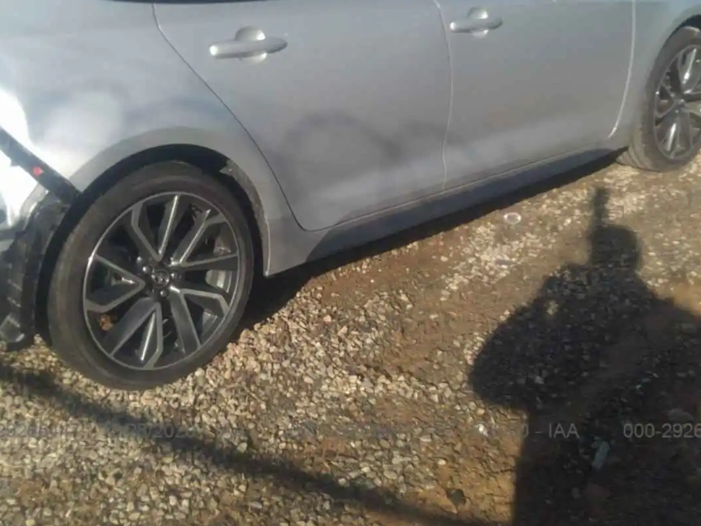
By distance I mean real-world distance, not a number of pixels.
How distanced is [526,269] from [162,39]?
1932 mm

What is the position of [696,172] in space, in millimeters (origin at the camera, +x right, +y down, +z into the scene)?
(1774, -474, 5204)

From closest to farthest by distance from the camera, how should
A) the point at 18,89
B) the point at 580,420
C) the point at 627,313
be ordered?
1. the point at 18,89
2. the point at 580,420
3. the point at 627,313

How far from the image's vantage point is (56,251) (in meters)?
2.99

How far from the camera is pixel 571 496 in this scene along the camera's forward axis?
9.87 ft

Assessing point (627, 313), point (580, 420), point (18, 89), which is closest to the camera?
point (18, 89)

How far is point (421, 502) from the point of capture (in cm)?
297

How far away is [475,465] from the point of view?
312cm

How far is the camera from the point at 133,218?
3.13 m

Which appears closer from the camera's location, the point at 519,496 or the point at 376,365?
the point at 519,496

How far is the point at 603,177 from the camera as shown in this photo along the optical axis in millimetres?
5171

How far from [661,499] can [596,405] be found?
467 mm

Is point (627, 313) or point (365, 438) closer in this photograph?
point (365, 438)

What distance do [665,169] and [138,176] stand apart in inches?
120

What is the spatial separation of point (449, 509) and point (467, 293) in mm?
1296

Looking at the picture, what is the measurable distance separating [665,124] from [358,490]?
115 inches

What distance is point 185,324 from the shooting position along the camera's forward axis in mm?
3392

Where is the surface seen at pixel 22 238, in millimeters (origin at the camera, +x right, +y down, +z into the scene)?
(-979, -71, 2887)

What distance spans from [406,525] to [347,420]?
521mm

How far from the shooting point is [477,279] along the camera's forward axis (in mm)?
4196

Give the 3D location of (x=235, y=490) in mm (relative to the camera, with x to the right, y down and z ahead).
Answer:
(-350, 686, 3020)

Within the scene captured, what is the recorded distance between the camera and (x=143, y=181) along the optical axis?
309cm
